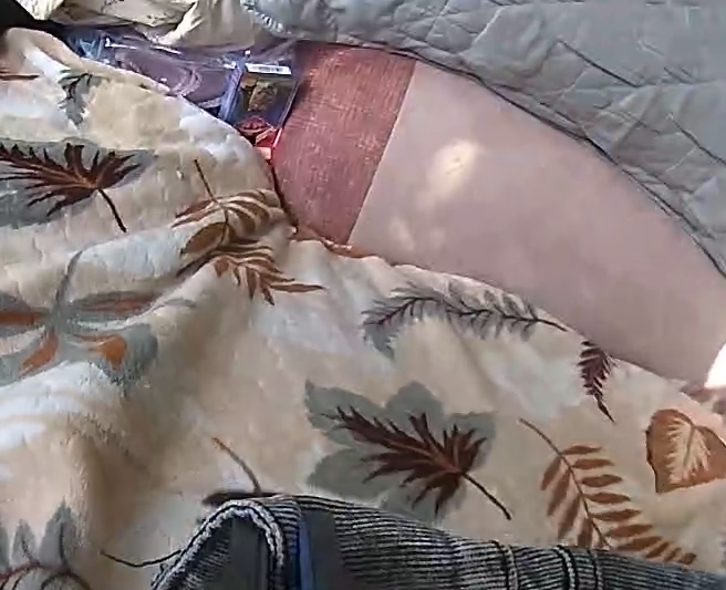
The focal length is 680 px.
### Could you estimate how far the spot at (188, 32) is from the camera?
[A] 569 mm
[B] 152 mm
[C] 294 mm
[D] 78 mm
A

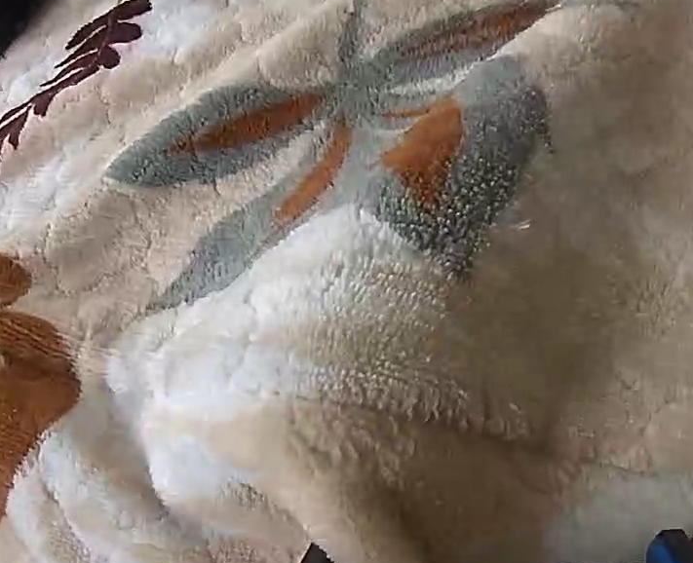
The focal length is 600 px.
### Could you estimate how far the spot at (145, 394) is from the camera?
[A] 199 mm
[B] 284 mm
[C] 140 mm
C

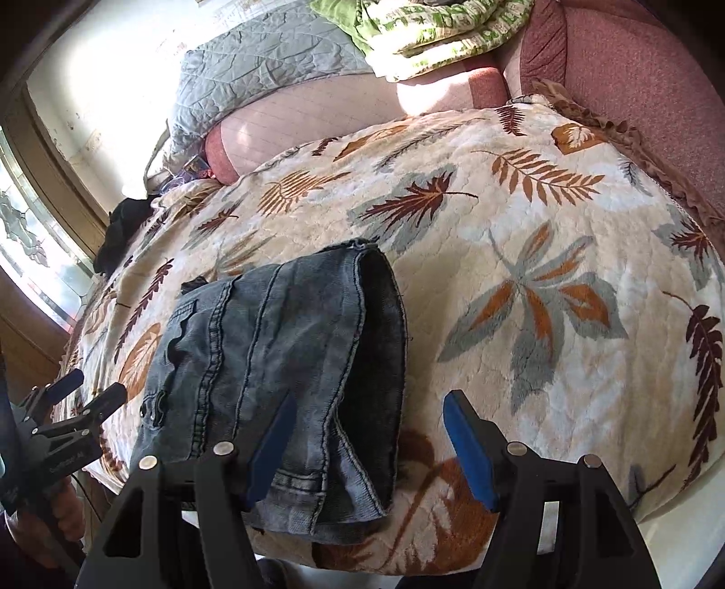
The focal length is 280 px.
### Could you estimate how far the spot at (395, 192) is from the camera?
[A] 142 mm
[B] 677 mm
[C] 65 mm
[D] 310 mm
D

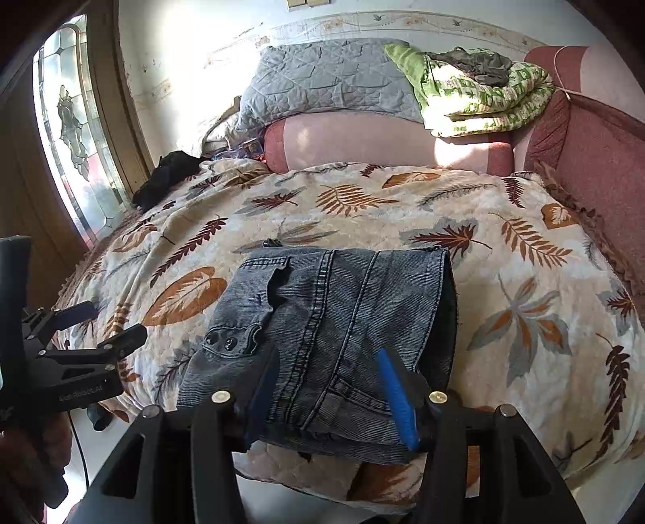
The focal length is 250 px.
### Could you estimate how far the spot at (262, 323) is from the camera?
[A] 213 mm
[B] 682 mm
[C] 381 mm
A

